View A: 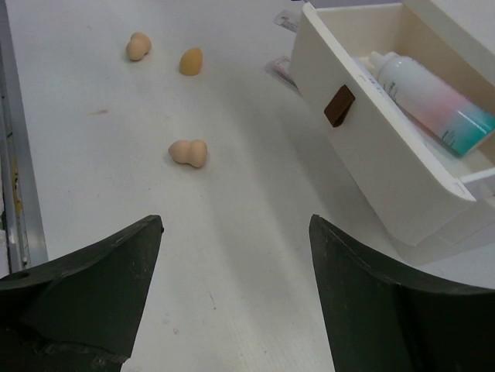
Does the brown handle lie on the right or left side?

right

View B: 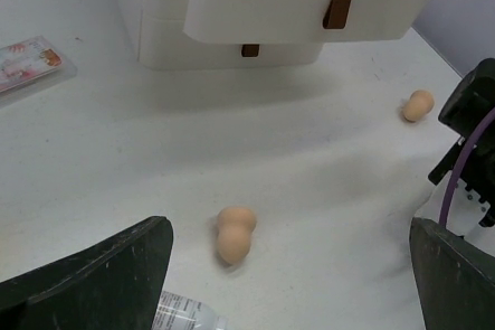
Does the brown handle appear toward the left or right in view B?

right

